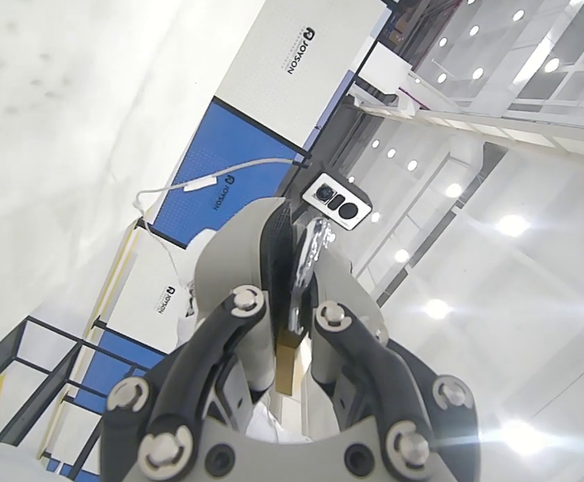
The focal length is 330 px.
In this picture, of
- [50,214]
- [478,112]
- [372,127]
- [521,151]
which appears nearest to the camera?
[50,214]

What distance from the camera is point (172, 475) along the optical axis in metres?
0.056

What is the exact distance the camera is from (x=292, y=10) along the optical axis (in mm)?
2605

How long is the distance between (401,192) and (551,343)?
132.43 inches

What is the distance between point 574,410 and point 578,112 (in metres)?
3.382

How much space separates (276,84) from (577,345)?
4101mm

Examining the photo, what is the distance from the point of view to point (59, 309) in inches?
109.98

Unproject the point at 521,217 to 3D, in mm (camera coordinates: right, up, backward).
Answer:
(3017, 306, -4222)

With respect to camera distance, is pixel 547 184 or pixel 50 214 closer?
pixel 50 214

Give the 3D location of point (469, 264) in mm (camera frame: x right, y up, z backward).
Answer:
(2506, -335, -4614)

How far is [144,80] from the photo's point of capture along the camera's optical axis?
27.8 cm

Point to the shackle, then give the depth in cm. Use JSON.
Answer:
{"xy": [311, 254], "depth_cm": 11.6}

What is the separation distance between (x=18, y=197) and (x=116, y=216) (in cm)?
25.9

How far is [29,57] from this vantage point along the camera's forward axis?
145 mm

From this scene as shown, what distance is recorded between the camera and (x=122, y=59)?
22.4 centimetres

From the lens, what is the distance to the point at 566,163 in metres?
3.927

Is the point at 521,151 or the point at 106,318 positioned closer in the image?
the point at 106,318

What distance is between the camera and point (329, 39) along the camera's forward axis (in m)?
2.663
